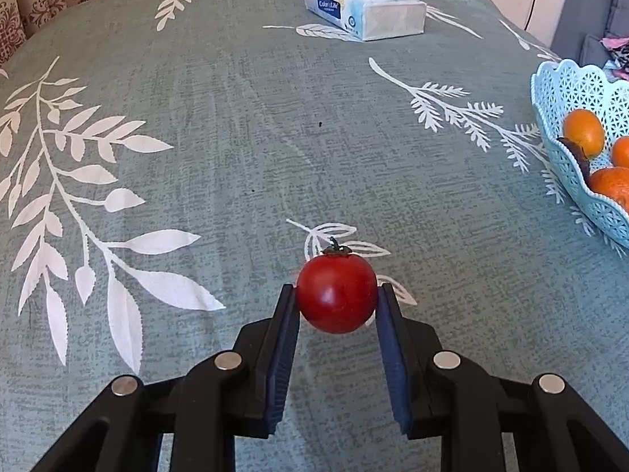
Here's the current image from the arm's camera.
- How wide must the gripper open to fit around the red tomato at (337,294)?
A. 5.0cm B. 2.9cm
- B. 2.9cm
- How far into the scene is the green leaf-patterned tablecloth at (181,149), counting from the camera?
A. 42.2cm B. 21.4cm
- B. 21.4cm
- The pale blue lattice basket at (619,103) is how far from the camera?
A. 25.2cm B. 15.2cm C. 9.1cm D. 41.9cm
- A. 25.2cm
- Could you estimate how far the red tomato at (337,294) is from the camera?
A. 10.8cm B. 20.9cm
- A. 10.8cm
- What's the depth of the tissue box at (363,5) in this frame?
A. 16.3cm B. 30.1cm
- B. 30.1cm
